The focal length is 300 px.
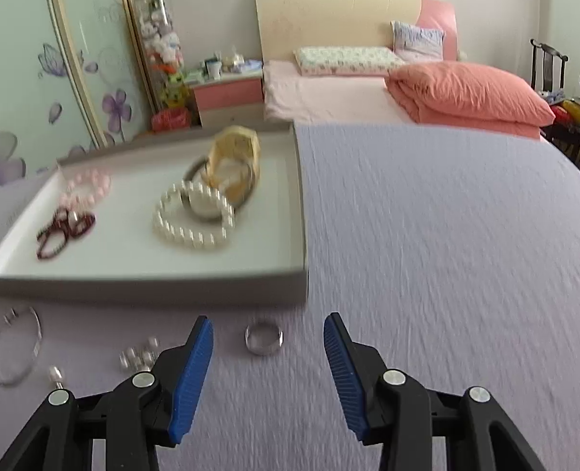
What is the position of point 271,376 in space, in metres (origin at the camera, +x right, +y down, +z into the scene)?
(-0.009, 0.076, 0.147)

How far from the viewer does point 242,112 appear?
1815mm

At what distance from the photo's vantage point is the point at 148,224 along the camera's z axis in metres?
0.24

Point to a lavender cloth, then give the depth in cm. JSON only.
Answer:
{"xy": [438, 247], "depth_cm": 20.7}

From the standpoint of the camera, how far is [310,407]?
0.438 ft

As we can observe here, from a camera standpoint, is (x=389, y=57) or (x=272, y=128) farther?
(x=389, y=57)

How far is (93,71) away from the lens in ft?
3.87

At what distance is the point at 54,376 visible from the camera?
0.13 meters

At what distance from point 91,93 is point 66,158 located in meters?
1.30

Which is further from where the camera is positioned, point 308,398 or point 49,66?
point 49,66

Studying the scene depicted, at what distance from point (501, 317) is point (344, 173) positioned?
19.0cm

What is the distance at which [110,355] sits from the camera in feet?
0.51

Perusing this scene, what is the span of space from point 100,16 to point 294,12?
124.5 cm

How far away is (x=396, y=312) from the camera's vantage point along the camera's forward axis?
17.1 cm

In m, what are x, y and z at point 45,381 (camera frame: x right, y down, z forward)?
(-0.167, 0.100, 0.134)

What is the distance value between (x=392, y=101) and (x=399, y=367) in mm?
1374

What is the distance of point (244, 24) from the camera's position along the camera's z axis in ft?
5.50

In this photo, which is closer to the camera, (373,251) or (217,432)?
(217,432)
